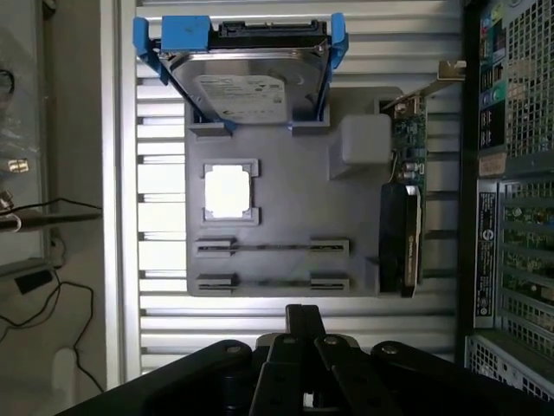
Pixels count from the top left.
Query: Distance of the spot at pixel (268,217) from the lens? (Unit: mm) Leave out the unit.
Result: 339
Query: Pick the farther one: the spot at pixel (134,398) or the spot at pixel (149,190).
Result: spot at pixel (149,190)
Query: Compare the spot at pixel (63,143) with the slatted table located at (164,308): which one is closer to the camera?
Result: slatted table located at (164,308)
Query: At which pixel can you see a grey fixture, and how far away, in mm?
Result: (286,199), 338 millimetres
